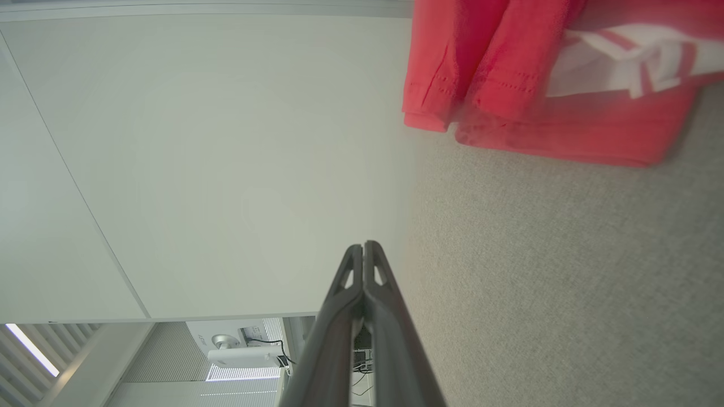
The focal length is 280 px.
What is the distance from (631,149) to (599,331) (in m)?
0.094

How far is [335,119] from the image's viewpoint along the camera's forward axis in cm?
75.2

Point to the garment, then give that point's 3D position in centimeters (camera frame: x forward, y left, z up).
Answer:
(508, 67), at (12.0, -6.5, 7.0)

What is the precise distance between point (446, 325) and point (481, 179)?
172 millimetres

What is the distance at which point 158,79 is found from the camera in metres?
0.668

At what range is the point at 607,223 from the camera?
13.5 cm

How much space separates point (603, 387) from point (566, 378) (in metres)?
0.023

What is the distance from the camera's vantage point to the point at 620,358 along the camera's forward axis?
0.133m

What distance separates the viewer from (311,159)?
804mm

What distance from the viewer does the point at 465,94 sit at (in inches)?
5.44

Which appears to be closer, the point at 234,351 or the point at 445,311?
the point at 445,311

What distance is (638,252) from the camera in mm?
122

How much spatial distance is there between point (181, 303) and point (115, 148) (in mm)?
575

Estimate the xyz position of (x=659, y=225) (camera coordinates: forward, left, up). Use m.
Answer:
(0.114, -0.128, 0.001)

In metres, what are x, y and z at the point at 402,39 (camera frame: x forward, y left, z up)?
(0.662, -0.099, 0.451)

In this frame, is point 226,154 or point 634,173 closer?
point 634,173

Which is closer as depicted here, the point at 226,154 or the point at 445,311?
the point at 445,311

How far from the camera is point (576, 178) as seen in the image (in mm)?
149
